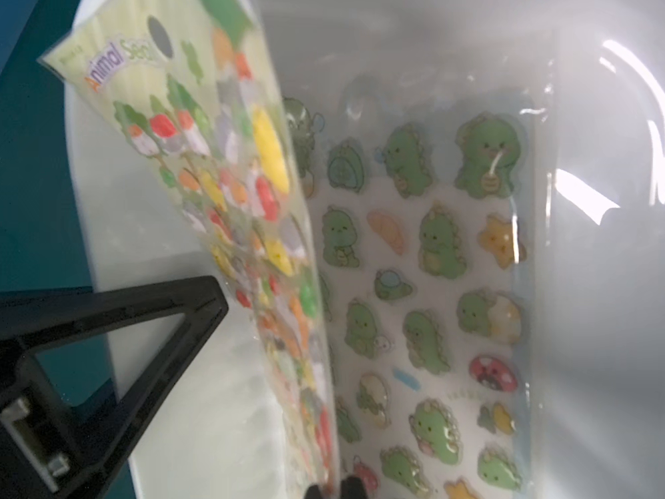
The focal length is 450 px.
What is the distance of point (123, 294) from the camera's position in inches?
5.29

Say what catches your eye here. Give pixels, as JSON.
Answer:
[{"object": "animal sheet", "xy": [224, 157]}, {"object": "dinosaur sheet", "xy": [439, 295]}]

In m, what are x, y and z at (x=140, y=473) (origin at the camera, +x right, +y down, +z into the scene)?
(-0.067, 0.072, 0.151)

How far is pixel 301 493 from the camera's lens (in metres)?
0.18

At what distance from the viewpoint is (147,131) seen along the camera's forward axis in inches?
4.60

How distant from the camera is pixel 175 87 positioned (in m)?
0.10

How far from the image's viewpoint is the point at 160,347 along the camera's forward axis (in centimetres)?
14.6

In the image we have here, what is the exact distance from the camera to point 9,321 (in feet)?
0.37

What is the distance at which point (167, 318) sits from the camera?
147mm

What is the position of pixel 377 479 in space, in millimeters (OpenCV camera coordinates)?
(22, 109, 227)

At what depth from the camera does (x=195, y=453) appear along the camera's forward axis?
16.5 centimetres

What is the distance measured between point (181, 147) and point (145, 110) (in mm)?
12

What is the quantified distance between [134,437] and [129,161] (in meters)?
0.08

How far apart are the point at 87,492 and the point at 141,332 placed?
1.75 inches
